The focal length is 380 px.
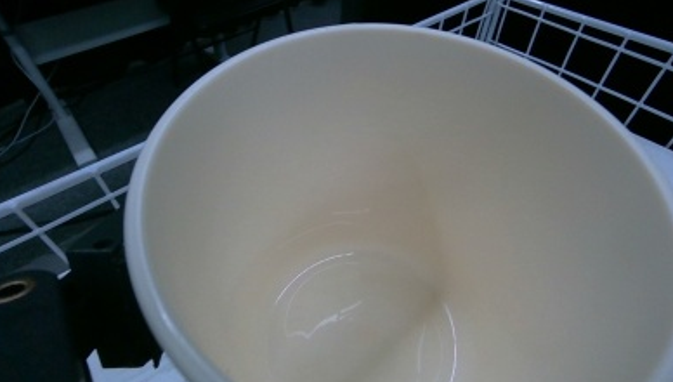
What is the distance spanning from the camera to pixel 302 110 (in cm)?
10.3

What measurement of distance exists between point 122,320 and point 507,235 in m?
0.098

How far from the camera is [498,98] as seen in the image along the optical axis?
0.098 metres

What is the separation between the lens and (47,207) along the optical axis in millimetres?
1359

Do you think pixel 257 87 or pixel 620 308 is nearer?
pixel 620 308

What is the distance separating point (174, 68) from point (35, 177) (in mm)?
769

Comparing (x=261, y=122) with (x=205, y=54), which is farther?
(x=205, y=54)

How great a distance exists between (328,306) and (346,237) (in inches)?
1.06

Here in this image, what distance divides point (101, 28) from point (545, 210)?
1907mm

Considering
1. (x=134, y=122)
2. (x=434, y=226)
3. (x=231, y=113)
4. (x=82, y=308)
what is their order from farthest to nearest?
(x=134, y=122), (x=434, y=226), (x=231, y=113), (x=82, y=308)

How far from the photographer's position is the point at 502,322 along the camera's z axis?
10.7cm

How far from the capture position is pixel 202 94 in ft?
0.268

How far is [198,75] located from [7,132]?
805 millimetres

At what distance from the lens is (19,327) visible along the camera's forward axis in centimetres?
5.6

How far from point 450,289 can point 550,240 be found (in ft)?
0.160

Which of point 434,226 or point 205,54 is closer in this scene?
point 434,226

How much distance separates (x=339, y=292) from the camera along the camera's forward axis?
0.137 metres

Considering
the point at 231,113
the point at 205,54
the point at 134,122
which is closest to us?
the point at 231,113

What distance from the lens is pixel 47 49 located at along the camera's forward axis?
4.907 feet

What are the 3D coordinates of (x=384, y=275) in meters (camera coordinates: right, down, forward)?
(0.018, 0.032, 0.142)

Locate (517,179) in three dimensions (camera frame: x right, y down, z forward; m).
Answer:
(0.050, -0.003, 0.101)

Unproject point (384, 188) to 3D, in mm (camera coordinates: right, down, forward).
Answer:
(17, -1, 135)

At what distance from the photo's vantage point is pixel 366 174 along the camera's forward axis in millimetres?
130
